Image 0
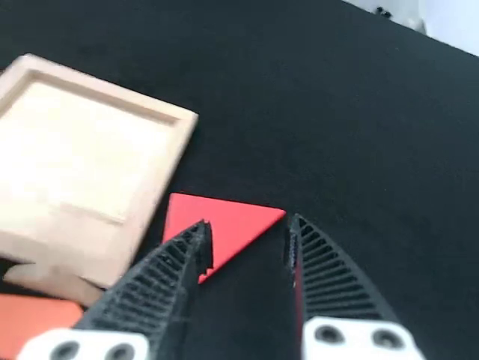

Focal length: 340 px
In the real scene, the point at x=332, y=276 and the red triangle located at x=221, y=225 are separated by 96 millimeters, point to point.
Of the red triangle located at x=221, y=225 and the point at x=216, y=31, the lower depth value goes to the red triangle located at x=221, y=225.
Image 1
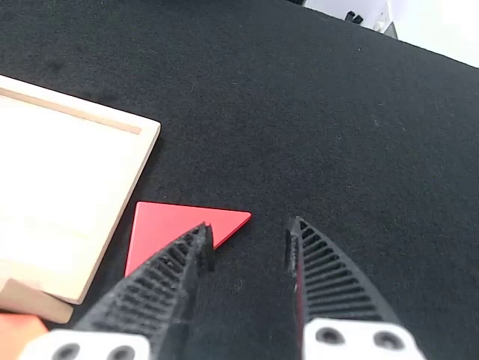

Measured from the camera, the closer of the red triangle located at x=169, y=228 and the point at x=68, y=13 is the red triangle located at x=169, y=228.
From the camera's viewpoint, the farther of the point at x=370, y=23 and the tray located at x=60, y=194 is the point at x=370, y=23.
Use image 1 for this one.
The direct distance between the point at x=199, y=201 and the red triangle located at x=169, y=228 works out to 30 millimeters.
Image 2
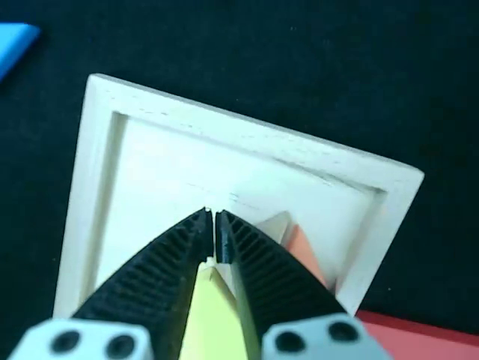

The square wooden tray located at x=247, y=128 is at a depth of 123 millimeters.
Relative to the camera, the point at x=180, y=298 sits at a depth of 91 millimeters.
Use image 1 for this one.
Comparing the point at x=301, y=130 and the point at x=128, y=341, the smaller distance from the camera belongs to the point at x=128, y=341.
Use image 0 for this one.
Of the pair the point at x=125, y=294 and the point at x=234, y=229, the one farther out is the point at x=234, y=229.
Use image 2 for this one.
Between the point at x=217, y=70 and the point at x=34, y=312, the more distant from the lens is the point at x=34, y=312.
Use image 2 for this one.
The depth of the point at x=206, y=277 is 142 millimeters.
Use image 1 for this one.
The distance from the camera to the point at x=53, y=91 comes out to 222 millimeters.
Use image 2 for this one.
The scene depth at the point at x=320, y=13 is 117 millimeters.
